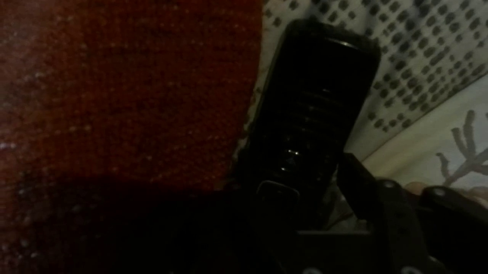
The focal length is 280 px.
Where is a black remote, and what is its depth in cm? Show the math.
Position in the image: (326, 62)
Opposite edges: (259, 103), (346, 139)
Span in pixels = √((346 − 259)² + (139 − 103)²) = 94 px
Real span ≈ 5.2 cm
Distance from the camera = focal length × real span / span in pixels = 280 × 5.2 / 94 = 15.5 cm
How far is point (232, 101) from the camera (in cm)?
13.2
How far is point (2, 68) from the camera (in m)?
0.105
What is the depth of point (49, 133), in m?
0.093
